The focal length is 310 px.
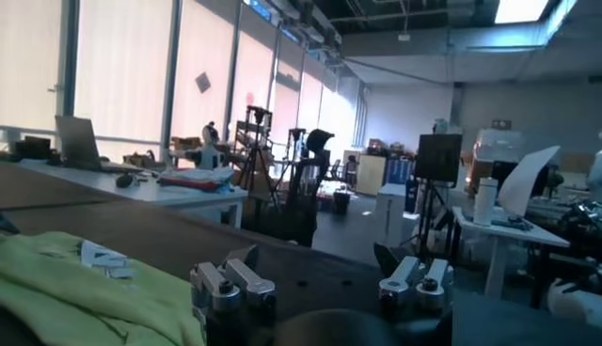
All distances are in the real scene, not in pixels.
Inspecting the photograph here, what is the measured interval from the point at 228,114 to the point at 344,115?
3.456m

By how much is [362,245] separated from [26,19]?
4.160 metres

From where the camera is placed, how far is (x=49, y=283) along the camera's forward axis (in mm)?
381

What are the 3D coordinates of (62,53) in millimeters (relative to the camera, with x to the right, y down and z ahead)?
(-2555, -1330, 3259)

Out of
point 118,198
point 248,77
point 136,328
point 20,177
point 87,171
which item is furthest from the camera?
point 248,77

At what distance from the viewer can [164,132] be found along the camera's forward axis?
4.472m

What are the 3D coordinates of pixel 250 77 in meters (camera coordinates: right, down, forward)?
(-0.993, -1.921, 5.904)

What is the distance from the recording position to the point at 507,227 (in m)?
1.288

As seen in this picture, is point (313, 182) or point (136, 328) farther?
point (313, 182)

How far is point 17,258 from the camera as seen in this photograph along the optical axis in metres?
0.424

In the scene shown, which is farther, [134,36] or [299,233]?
[134,36]

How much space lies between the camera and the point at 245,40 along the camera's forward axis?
18.264 ft

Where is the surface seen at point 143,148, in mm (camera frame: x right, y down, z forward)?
(-2188, -413, 4231)

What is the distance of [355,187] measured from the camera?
8.023m

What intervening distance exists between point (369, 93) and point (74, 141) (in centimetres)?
718.3

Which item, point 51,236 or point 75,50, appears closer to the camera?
point 51,236

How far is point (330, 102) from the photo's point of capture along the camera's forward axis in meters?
8.082

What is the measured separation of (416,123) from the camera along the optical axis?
7.496 metres

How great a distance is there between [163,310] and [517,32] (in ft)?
22.837

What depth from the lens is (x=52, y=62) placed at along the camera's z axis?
3.197 m

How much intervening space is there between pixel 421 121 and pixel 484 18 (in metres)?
2.530

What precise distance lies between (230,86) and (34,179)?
4.639 m

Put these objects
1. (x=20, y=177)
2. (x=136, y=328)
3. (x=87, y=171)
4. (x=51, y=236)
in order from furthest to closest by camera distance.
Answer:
(x=87, y=171)
(x=20, y=177)
(x=51, y=236)
(x=136, y=328)
